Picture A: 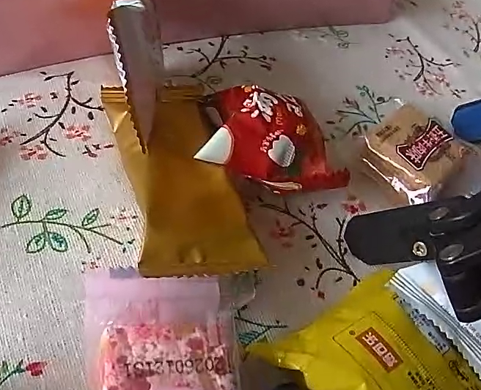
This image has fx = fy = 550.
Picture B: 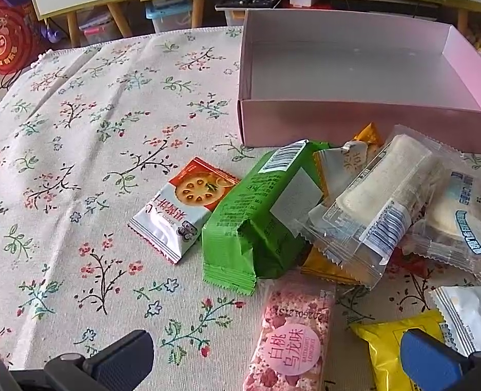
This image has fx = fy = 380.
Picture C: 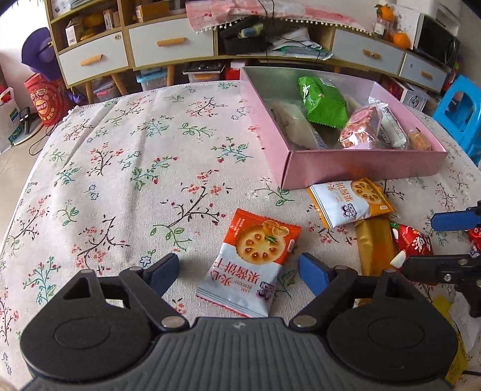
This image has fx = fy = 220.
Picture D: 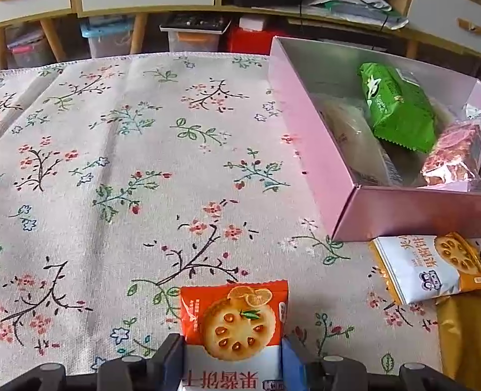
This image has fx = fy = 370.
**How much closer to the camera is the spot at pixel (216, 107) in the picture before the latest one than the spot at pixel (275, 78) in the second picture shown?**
9.5 cm

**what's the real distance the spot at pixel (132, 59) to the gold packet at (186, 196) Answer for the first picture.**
approx. 4.7 cm

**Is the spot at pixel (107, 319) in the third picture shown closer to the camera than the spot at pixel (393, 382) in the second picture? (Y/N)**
Y

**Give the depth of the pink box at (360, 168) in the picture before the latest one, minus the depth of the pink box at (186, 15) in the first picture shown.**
-5.9 cm

